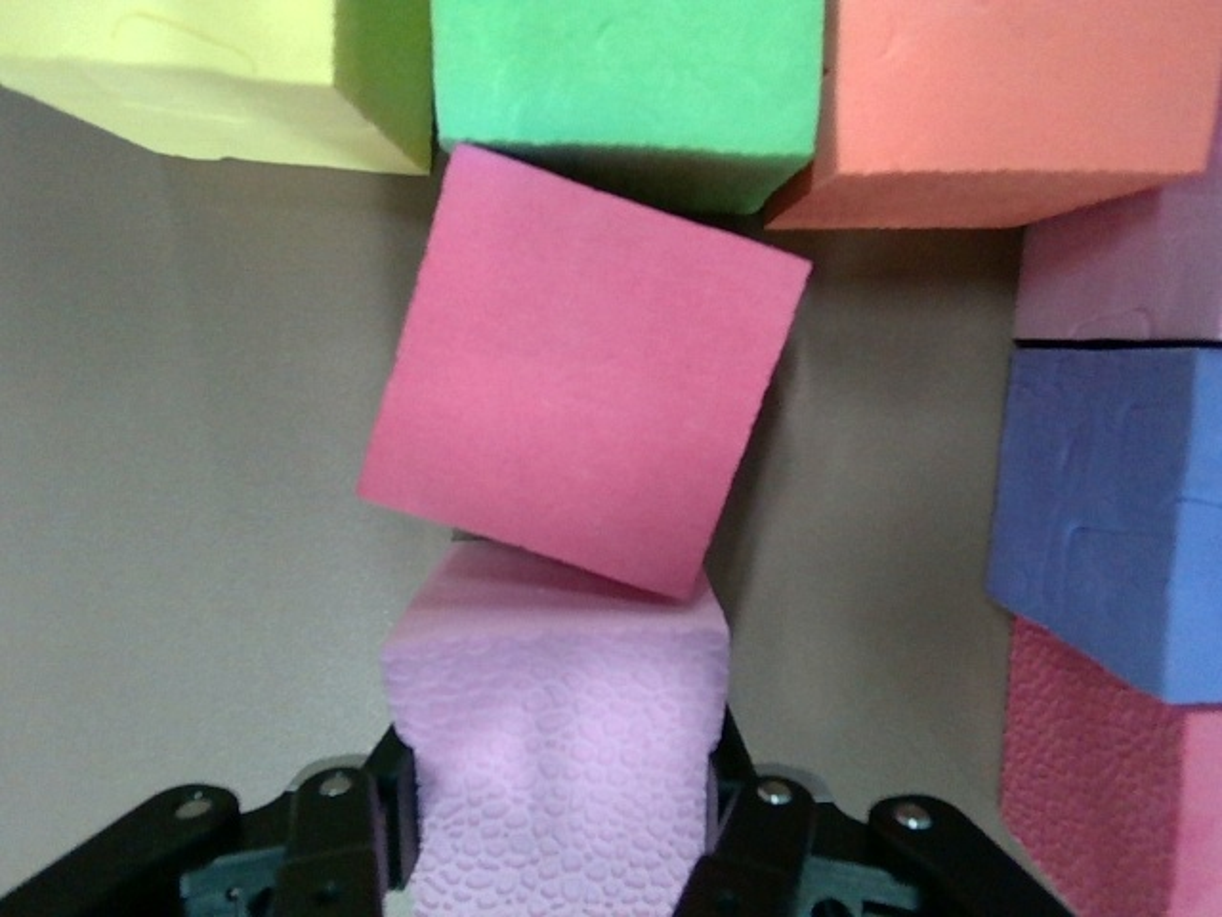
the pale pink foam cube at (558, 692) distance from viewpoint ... 12.3 cm
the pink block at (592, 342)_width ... 5.7 cm
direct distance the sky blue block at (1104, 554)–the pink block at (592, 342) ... 10.8 cm
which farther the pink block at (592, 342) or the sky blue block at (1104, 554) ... The sky blue block
